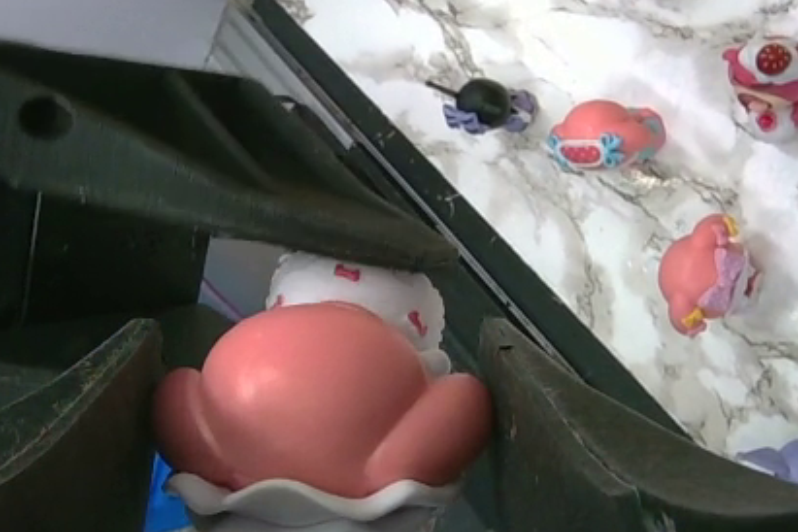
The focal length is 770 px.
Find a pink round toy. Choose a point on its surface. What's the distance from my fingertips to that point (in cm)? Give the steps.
Where the fingertips would meet: pixel (325, 330), depth ≈ 14.9 cm
Pink round toy: pixel (707, 274), depth ≈ 35.4 cm
Ahead = object depth − fingertip depth = 35.4 − 14.9 = 20.5 cm
Right of the fingertips ≈ 17.0 cm
Down from the fingertips ≈ 0.1 cm
Straight-line distance = √(ahead² + right² + down²) = √(20.5² + 17.0² + 0.1²) = 26.6 cm
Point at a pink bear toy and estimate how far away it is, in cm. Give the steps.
Position in the image: (315, 443)
Edge pixels: (229, 330), (428, 529)
Size in the image = √((428 − 229)² + (529 − 330)²) = 281 px
Physical size ≈ 4.5 cm
Depth = focal length × physical size / size in the image = 770 × 4.5 / 281 = 12.3 cm
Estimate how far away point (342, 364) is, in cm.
11.7
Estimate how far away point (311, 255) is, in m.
0.152
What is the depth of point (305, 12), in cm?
71.7
